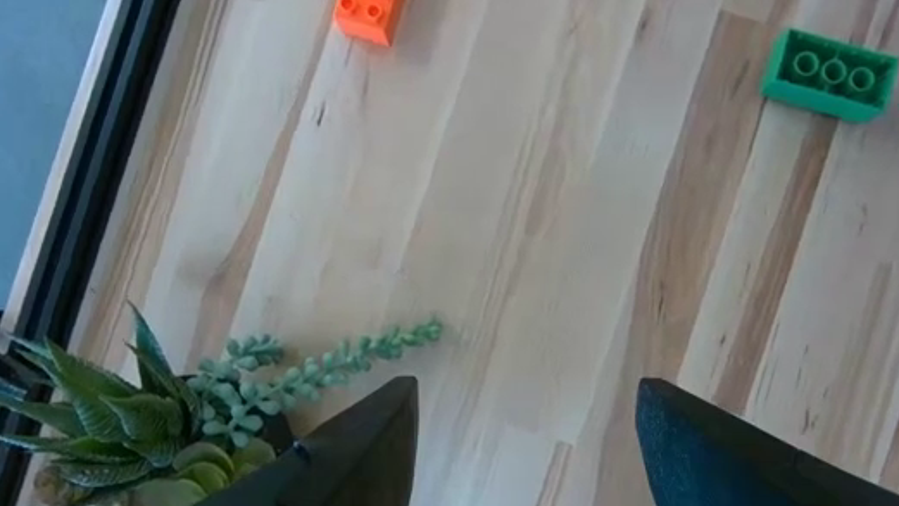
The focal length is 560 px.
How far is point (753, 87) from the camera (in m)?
0.33
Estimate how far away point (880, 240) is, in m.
0.33
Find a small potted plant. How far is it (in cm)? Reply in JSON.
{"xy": [159, 441], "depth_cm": 24.9}
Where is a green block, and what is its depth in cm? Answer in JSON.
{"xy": [825, 76], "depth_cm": 31.1}
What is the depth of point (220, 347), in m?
0.34
